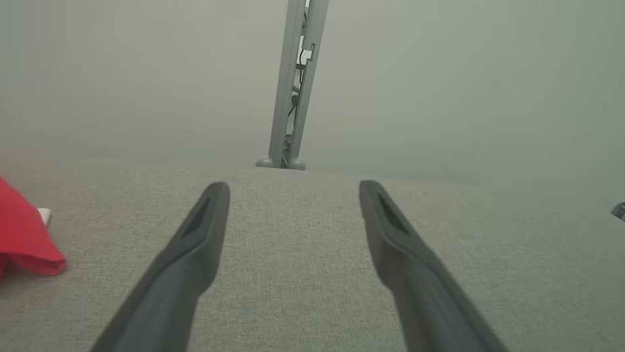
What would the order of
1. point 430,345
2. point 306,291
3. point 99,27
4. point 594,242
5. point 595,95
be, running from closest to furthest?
1. point 430,345
2. point 306,291
3. point 594,242
4. point 99,27
5. point 595,95

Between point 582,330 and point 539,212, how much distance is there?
0.806 feet

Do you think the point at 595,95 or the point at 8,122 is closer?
the point at 8,122

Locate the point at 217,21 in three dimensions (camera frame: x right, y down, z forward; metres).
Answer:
(-0.174, -0.283, 0.579)

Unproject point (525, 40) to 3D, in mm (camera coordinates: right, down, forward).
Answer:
(448, -286, 681)

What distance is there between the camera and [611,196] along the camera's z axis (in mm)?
937

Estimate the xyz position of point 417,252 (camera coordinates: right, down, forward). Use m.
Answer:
(0.025, 0.018, 0.078)

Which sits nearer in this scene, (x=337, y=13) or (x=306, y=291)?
(x=306, y=291)

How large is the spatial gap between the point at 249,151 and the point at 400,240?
663mm

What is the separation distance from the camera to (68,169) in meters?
0.36

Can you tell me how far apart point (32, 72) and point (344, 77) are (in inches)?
23.71

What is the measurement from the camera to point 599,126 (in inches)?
31.89

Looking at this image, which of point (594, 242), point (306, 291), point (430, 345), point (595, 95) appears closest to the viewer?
point (430, 345)

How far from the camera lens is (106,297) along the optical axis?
8.72 inches

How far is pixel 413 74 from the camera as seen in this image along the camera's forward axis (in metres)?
0.69

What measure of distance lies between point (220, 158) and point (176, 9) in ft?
1.00

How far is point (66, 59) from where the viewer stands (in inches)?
22.37

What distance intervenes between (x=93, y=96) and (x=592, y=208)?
0.93m

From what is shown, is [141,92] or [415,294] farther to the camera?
[141,92]

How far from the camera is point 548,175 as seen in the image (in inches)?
34.14

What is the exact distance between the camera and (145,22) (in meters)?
0.56

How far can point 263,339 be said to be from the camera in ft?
0.72

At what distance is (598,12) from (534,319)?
0.73m
